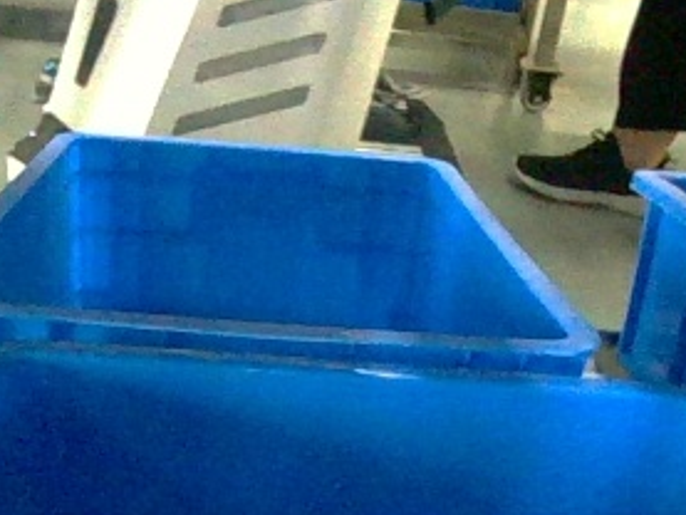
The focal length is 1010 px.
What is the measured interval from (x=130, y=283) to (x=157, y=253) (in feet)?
0.113

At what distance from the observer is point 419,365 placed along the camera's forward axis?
44.0 centimetres

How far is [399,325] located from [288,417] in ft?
1.393

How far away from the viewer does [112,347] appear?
1.345ft

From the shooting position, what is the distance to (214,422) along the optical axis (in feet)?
1.370

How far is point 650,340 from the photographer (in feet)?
2.758

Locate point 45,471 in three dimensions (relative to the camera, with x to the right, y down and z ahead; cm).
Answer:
(-12.7, 9.1, 41.4)

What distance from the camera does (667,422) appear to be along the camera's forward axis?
424 mm

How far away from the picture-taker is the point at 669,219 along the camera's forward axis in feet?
2.681

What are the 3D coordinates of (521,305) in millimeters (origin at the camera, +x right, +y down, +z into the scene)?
(98, 28, 560)

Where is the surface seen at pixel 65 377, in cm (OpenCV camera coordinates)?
(-11.3, 4.9, 40.3)

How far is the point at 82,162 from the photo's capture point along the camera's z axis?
2.684 feet

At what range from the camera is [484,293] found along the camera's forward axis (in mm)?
637

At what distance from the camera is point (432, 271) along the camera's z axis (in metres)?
0.779
